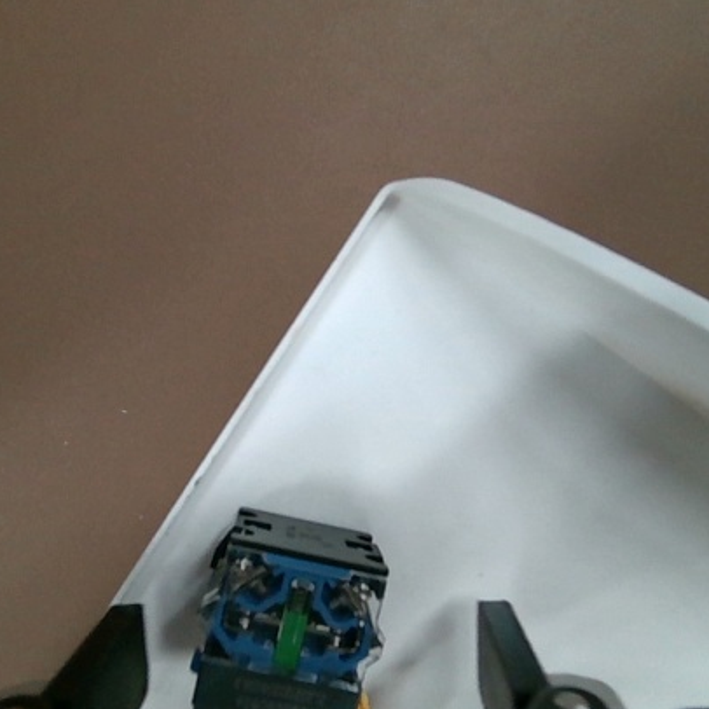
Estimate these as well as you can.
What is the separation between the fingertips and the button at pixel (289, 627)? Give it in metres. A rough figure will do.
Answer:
0.04m
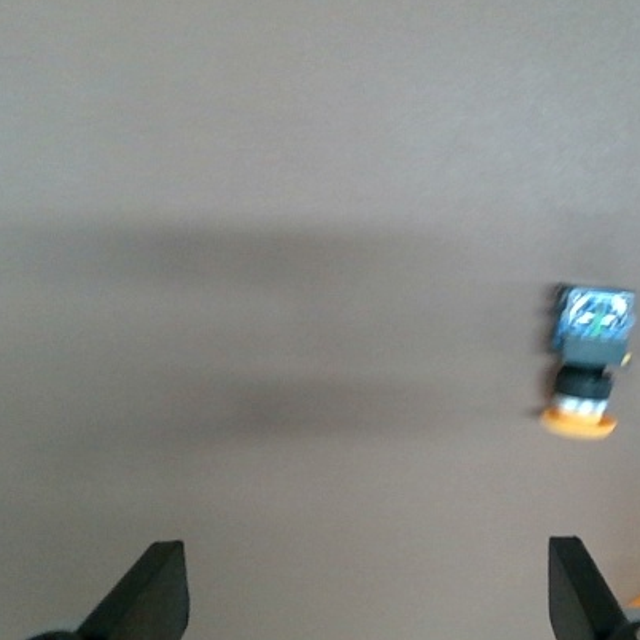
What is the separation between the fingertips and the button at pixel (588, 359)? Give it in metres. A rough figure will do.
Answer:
0.19m
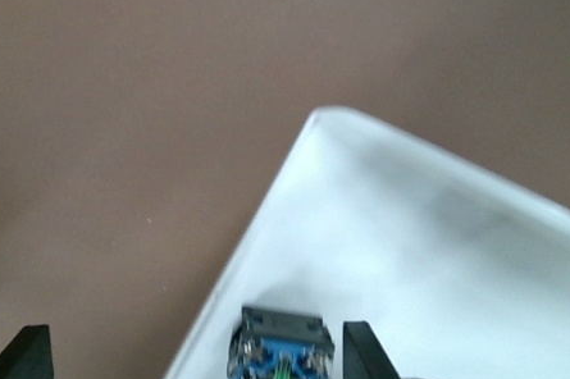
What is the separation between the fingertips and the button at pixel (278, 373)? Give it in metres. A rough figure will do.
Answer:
0.03m
